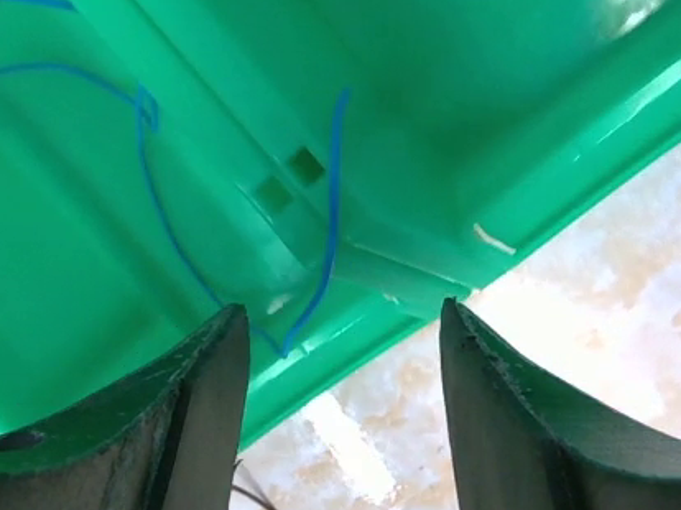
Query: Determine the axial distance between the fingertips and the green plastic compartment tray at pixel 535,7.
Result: 8.4 centimeters
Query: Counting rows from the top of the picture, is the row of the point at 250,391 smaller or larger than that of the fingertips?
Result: larger
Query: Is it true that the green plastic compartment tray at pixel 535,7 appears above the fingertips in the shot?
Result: yes
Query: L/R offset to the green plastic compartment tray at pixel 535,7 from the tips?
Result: 5.3 centimeters right
